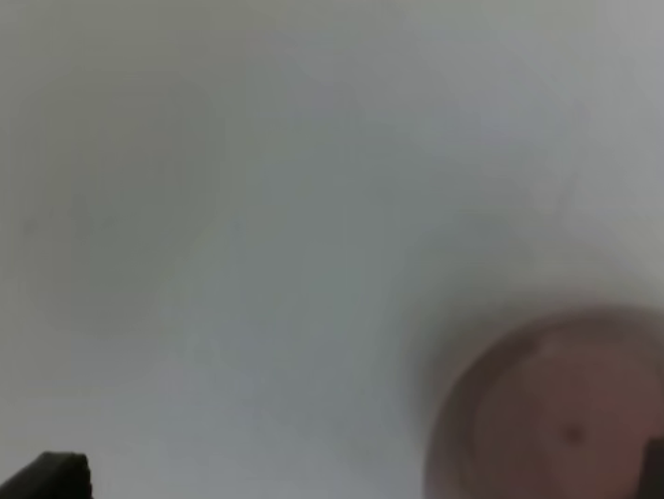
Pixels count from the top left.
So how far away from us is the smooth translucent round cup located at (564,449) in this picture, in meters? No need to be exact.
0.16
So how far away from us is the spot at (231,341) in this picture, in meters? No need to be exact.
0.14
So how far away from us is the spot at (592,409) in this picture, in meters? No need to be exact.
0.15
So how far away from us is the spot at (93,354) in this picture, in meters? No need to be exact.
0.14
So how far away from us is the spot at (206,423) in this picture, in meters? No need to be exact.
0.15
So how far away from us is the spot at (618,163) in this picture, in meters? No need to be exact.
0.14
